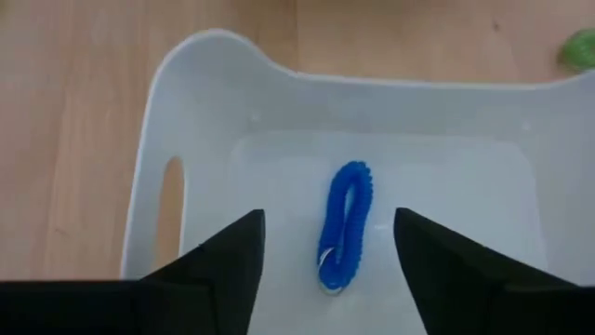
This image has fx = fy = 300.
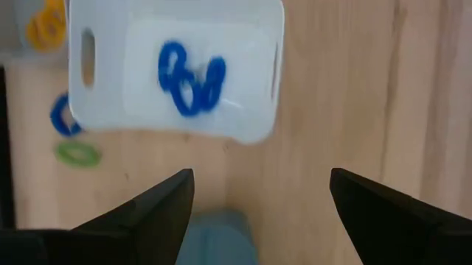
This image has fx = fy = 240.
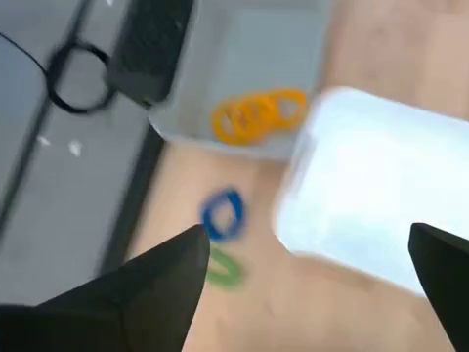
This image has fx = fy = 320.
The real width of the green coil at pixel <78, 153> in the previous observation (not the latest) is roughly 3cm.
